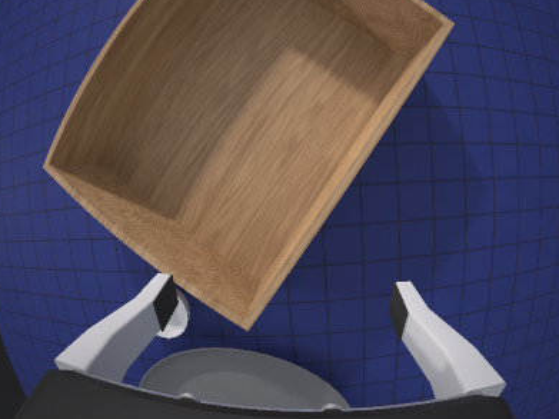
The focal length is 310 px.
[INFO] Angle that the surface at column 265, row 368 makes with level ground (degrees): 20
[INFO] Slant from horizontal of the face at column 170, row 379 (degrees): 19
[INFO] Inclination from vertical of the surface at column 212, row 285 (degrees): 0
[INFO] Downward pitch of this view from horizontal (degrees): 83
